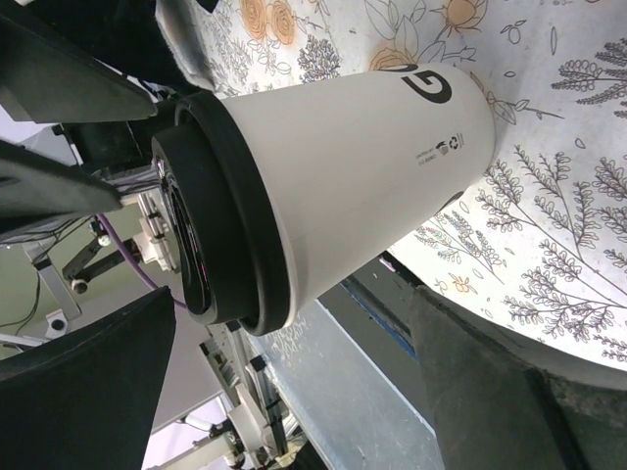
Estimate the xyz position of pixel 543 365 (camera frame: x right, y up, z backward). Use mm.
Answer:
(42, -24, -78)

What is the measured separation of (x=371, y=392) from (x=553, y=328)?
24.0cm

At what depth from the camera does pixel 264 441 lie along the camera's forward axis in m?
0.977

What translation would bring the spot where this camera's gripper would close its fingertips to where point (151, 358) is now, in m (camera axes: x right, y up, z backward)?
(-0.039, -0.016, 0.029)

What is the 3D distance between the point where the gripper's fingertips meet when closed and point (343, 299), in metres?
0.226

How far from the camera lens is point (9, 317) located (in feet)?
3.034

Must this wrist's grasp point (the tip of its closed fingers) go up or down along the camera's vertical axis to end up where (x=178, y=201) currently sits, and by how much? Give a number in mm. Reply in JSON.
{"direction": "up", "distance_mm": 31}

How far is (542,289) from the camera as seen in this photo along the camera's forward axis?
0.627 feet

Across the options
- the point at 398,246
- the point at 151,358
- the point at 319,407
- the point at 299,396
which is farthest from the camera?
the point at 299,396

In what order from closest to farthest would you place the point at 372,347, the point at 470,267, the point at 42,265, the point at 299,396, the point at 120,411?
the point at 120,411 → the point at 470,267 → the point at 372,347 → the point at 299,396 → the point at 42,265

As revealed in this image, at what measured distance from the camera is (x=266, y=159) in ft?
0.402

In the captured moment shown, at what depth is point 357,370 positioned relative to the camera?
16.28 inches

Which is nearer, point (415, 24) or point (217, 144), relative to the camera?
point (217, 144)

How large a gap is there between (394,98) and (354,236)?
0.176 ft

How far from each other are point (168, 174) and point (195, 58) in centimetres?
36.6

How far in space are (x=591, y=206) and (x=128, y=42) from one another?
390 millimetres

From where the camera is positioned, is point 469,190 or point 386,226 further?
point 469,190

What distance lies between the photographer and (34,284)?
89.7 centimetres

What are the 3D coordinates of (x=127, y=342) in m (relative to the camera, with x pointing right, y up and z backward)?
(-0.047, -0.027, -0.103)

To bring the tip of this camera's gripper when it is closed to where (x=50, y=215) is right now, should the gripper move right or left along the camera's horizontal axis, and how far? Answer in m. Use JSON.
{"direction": "left", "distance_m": 0.096}

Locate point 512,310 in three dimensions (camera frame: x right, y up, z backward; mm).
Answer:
(98, -37, -212)

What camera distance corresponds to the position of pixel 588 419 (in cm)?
6.0

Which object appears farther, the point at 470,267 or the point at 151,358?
the point at 470,267

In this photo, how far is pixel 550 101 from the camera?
155 millimetres

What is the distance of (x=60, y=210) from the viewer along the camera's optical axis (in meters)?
0.159

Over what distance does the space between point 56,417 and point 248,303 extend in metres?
0.066

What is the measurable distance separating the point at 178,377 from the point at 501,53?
9.100 ft
